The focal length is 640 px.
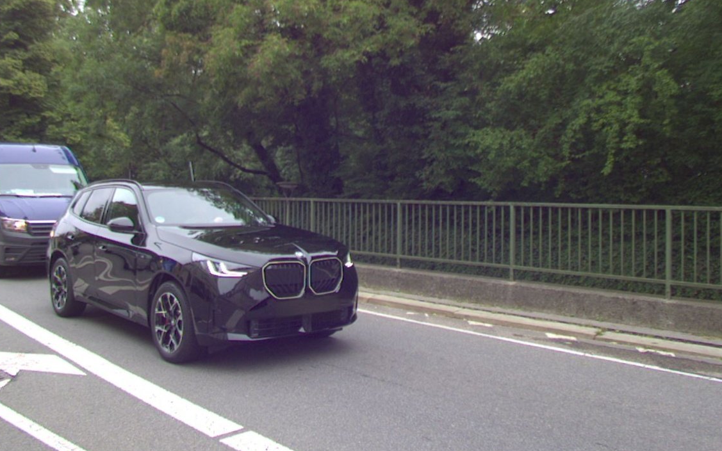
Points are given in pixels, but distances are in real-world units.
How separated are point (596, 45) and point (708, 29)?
2669 mm

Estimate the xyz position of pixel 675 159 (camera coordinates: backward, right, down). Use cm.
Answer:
(-1286, 606, -127)

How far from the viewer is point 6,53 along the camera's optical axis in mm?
32429

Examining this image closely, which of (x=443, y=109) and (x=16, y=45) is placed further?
(x=16, y=45)

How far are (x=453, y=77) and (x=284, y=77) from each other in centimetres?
595

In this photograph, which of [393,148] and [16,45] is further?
[16,45]

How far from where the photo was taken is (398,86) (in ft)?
51.4

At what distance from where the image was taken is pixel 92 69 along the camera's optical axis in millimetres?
19282

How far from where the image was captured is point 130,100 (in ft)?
65.8

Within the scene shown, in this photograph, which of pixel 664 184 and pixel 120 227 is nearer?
pixel 120 227

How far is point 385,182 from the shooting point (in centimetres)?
1870

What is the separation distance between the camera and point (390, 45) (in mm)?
12618

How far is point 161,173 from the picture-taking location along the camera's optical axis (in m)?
65.4

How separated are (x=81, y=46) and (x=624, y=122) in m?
18.4

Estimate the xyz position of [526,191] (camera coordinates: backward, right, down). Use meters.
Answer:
(-15.08, 3.80, -0.76)

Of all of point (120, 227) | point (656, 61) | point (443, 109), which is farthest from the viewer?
point (443, 109)

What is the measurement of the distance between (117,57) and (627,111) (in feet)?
51.0

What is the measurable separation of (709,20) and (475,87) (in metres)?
4.73

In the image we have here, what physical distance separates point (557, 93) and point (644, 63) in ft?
5.91

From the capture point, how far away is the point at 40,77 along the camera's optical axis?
34.7m

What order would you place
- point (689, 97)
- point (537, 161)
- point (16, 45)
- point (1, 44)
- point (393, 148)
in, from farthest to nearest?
point (16, 45) → point (1, 44) → point (393, 148) → point (537, 161) → point (689, 97)

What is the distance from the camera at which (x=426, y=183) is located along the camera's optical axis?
17.9m

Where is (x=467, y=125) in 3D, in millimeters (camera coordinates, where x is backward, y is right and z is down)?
(-15350, 2506, -2332)
